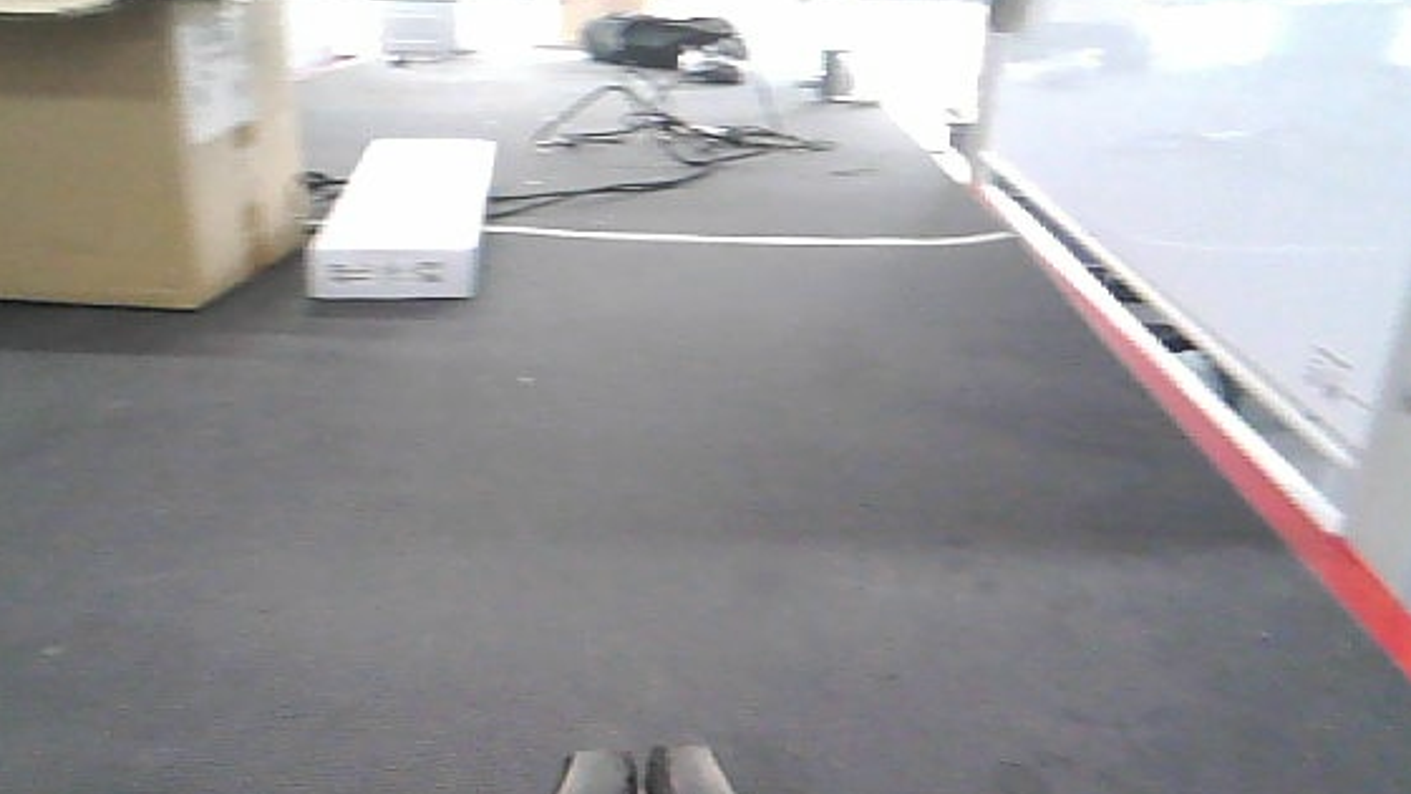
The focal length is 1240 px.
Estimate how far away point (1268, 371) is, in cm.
82.7
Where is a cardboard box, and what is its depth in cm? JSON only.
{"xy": [399, 235], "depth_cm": 111.5}
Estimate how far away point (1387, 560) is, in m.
0.672
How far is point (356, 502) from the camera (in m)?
0.717
